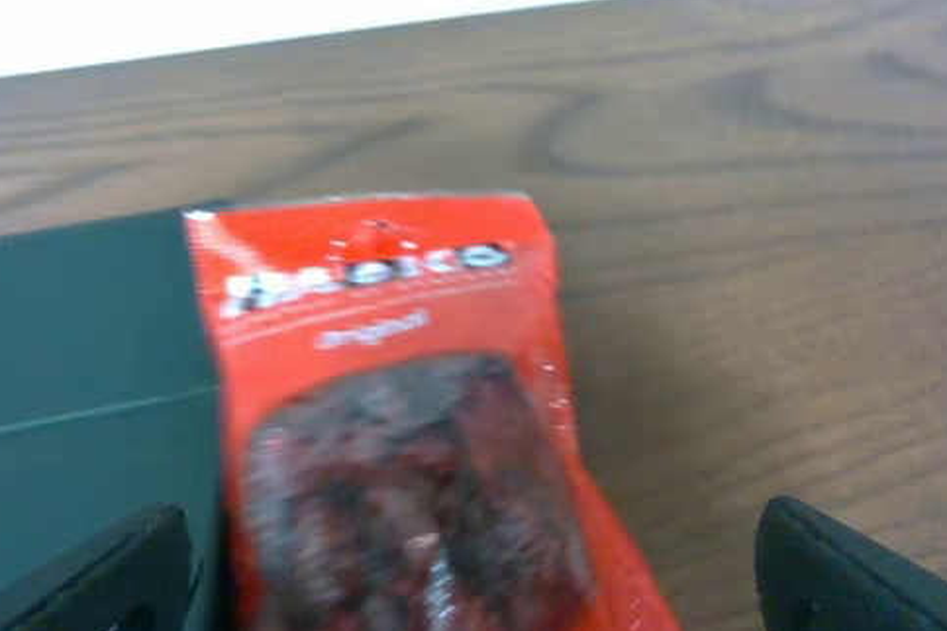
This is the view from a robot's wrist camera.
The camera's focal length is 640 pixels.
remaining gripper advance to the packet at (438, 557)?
38 millimeters.

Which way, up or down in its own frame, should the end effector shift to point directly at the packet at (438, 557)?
Down.

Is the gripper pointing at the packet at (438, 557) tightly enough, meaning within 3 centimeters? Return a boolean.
False

